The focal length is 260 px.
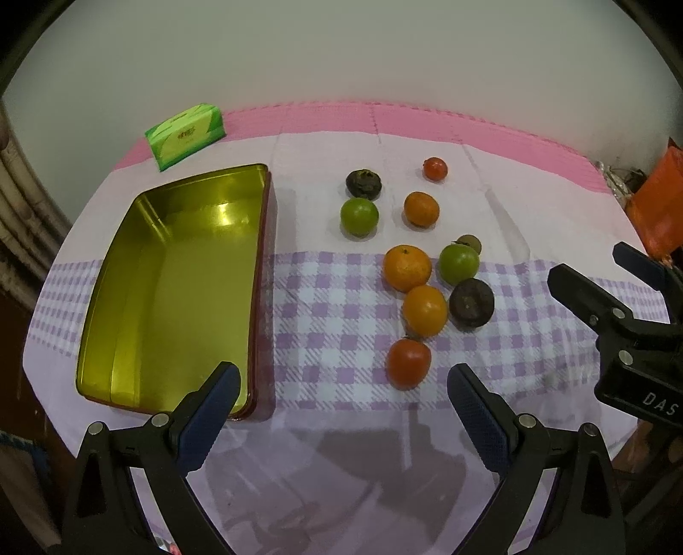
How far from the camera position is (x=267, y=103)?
1.413 ft

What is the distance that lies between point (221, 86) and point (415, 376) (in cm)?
60.4

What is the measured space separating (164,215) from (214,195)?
0.256ft

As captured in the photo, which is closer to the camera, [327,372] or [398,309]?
[327,372]

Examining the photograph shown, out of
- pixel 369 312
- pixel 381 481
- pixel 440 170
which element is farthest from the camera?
pixel 440 170

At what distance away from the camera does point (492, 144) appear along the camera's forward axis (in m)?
0.376

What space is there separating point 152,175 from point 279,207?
11.15 inches

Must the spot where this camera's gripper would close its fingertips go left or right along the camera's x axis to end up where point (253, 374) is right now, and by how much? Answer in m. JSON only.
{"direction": "left", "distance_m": 0.051}

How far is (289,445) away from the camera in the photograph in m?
0.159

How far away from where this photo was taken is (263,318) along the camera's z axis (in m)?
0.175

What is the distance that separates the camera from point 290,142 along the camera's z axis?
1.144 feet

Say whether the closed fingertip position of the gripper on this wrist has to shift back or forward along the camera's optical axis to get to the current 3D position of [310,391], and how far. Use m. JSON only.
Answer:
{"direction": "forward", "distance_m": 0.048}

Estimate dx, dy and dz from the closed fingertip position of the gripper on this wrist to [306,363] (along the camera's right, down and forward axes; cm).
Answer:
(-2.7, 2.1, 5.9)

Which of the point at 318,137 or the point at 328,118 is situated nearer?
the point at 318,137

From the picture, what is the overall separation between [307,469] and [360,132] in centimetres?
43.5

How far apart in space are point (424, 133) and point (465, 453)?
1.454 ft

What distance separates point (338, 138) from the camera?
353 millimetres

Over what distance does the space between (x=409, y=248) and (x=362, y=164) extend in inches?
6.78

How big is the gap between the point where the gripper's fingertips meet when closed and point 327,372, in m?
0.062

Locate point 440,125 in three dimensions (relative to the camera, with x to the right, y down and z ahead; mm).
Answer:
(180, -301, 393)

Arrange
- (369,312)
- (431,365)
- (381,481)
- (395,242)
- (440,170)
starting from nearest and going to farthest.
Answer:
(381,481)
(431,365)
(369,312)
(395,242)
(440,170)

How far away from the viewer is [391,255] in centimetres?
20.7

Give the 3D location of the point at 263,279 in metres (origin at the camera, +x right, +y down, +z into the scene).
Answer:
(-0.056, -0.007, 0.181)

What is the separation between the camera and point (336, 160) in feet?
1.048

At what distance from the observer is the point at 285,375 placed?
7.31 inches

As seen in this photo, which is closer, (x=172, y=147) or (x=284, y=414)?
(x=284, y=414)

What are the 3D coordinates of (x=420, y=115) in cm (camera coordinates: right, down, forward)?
(15.0, -33.4, 41.0)
